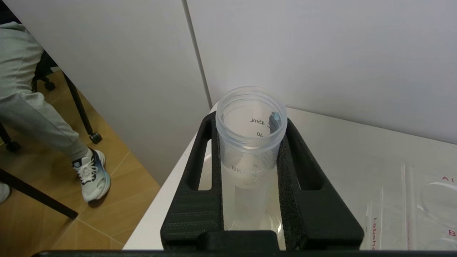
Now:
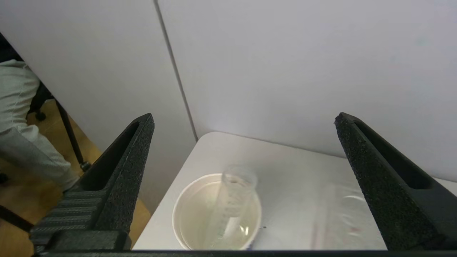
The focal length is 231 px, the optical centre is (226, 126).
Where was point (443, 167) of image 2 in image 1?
out of view
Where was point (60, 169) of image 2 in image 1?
[68, 138]
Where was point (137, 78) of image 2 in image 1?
[139, 28]
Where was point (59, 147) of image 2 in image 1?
[68, 117]
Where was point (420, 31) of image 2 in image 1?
out of view
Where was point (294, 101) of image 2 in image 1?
[345, 53]
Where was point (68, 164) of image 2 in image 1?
[76, 134]
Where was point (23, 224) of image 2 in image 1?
[34, 193]
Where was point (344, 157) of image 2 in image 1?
[400, 130]
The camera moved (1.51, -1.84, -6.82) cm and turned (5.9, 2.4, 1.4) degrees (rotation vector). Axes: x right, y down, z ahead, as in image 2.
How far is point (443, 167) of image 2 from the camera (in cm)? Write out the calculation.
Match in image 1: out of view, so can't triangulate
Depth by eye ≈ 28.9 cm
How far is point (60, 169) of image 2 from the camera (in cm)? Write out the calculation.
Match in image 1: (68, 138)
Lens distortion: small
With the camera's turn undone = (68, 138) rotated by (-5.9, -2.4, -1.4) degrees = (52, 167)
Shift in x = 52 - 60 = -8 px, too small to triangulate
Depth by eye ≈ 104.9 cm
